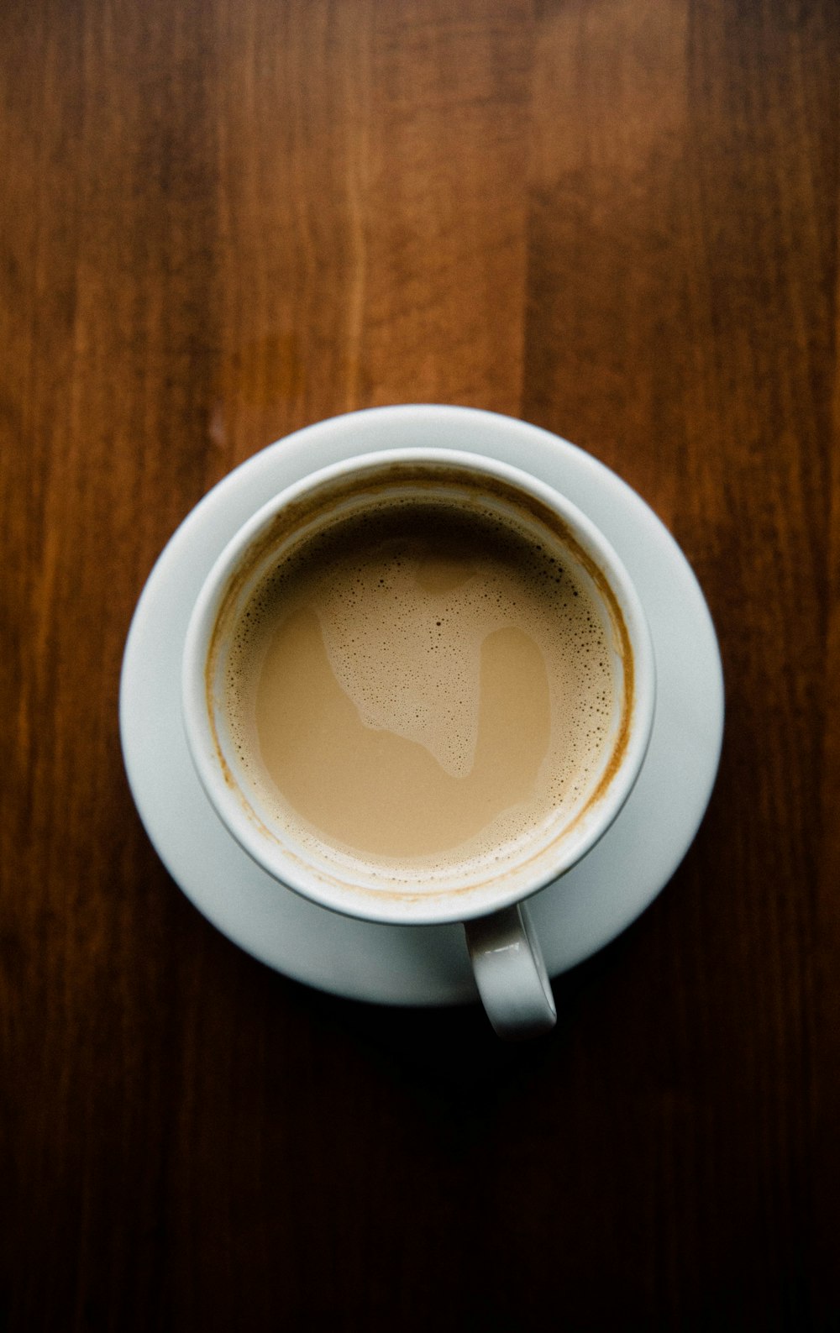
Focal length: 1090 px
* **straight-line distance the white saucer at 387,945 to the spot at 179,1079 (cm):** 8
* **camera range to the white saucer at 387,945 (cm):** 27
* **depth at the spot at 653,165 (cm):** 31
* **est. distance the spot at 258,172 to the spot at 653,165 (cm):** 11
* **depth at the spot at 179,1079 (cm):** 31
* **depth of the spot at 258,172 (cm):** 31
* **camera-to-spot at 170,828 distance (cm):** 27
